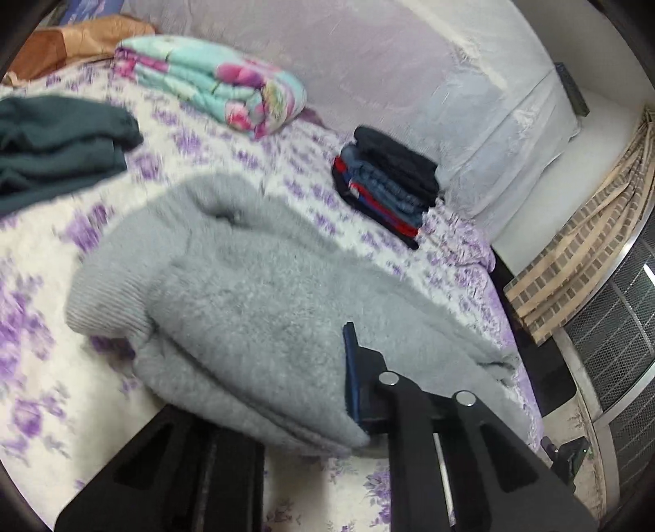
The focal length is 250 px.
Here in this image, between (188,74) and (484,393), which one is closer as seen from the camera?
(484,393)

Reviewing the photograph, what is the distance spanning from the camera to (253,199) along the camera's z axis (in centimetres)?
18.7

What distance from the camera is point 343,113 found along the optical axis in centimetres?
72.8

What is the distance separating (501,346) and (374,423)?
2.634 feet

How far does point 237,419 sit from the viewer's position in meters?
0.058

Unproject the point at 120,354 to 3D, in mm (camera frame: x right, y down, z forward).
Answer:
(-99, 42, 86)

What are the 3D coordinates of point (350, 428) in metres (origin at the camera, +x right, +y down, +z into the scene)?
(0.007, 0.046, 0.062)

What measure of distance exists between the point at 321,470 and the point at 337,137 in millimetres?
838

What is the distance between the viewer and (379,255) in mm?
420

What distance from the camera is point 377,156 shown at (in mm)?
468

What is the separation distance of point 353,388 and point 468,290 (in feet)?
2.688

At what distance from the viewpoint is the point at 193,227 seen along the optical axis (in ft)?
0.435

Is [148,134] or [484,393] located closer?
[148,134]

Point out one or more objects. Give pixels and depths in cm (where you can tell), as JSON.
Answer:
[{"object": "covered headboard", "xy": [409, 70], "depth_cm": 61.2}, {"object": "rolled floral blanket", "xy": [217, 86], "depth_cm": 33.7}, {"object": "purple-flowered bed", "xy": [37, 368]}, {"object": "dark green garment", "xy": [53, 139]}]

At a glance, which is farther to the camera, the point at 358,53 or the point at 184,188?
the point at 358,53

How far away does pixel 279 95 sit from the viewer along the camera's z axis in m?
0.387

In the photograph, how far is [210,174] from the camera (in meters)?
0.172

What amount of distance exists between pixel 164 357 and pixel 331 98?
34.13 inches
